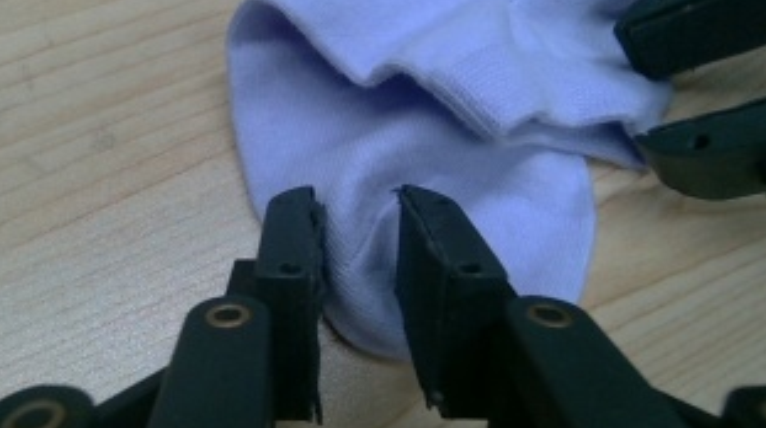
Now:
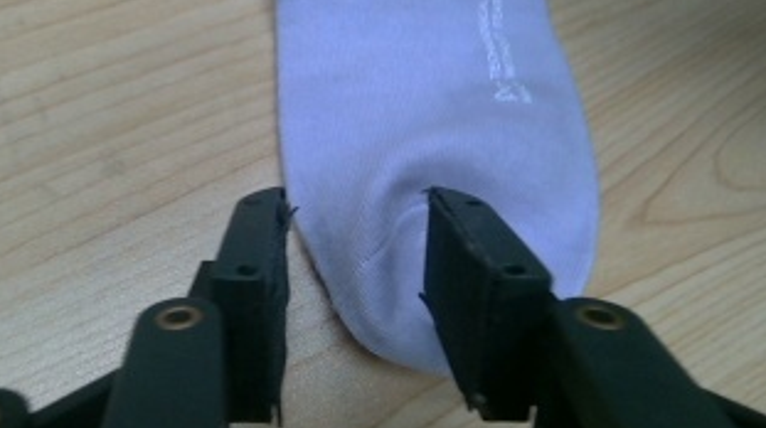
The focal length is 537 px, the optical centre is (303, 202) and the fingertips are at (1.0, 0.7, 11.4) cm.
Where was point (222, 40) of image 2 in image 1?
[224, 6]
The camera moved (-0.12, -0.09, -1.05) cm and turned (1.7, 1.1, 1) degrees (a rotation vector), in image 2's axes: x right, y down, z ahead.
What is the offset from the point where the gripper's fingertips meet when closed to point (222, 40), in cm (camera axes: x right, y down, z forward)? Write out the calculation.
Match in image 1: (224, 6)
Lens distortion: small
Corrected for the turn = (224, 6) rotated by (-1.7, -1.1, -1) degrees = (211, 25)
Disparity in y = 25 - 40 = -15 px
Pixels from centre = 25 - 202 = -177 px
Depth = (focal length · move down - pixels from centre · move ahead) / disparity = (537 · (-0.09) - (-177) · (-1.05)) / (-15) = (-48.33 - 185.85) / (-15) = -234.18 / (-15) = 15.6 cm
Right of the camera = (x - centre x) · depth / focal length = (222 - 303) · 15.6 / 537 = -2.4 cm
Down from the camera = (y - centre y) · depth / focal length = (40 - 202) · 15.6 / 537 = -4.7 cm
Offset = (right, down, depth) - fingertips = (-2.4, -4.7, 15.6) - (1.0, 0.7, 11.4) = (-3.4, -5.4, 4.2) cm
Between the fingers? no
